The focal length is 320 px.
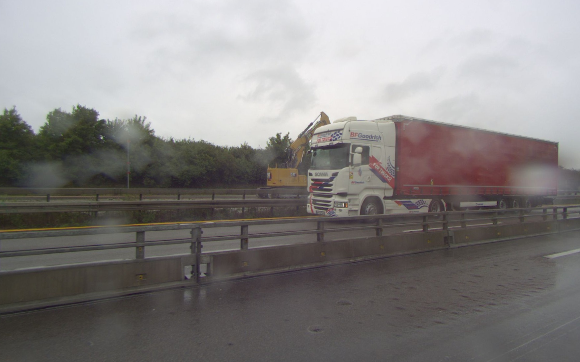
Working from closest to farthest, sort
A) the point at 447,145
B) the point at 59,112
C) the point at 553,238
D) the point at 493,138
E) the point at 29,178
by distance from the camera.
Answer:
the point at 553,238 → the point at 447,145 → the point at 493,138 → the point at 29,178 → the point at 59,112

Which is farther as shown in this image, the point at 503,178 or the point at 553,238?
the point at 503,178

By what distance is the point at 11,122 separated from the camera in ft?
93.8

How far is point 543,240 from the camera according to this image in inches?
415

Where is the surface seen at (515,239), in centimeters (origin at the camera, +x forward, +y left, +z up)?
(970, -662, -165)

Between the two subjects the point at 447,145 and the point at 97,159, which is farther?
the point at 97,159

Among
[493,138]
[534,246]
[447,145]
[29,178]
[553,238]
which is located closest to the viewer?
[534,246]

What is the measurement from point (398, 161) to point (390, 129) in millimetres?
1261

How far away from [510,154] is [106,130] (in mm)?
34341

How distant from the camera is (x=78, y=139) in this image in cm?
2974

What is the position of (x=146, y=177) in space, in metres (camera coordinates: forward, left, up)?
(32.85, 14.68, 0.32)

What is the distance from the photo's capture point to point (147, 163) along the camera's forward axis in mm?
34720

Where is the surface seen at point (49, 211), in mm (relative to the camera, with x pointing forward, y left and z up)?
(10044, 7557, -927)

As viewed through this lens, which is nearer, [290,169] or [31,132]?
[290,169]

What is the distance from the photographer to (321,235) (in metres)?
5.77

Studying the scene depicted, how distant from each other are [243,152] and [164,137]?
9.70m

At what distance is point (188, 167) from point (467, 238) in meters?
31.7

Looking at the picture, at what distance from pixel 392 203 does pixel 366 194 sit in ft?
5.67

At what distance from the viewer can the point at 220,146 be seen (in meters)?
42.1

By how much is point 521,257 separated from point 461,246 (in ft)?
10.6

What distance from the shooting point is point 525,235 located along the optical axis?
962cm

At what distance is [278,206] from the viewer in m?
14.8

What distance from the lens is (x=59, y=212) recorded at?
34.0 ft
